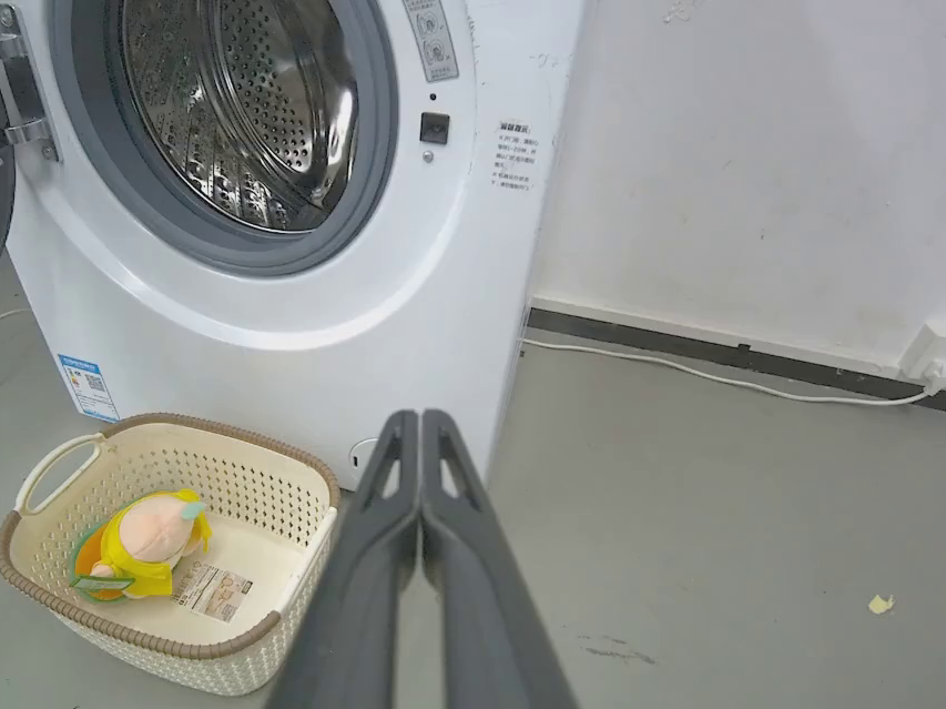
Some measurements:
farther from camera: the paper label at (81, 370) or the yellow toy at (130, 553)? The paper label.
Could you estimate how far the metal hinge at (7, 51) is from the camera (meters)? 0.483 m.
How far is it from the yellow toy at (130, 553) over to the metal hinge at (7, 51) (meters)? 0.482 m.
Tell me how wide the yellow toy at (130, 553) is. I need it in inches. 3.9 in.
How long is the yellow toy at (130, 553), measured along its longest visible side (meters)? 0.146 m.
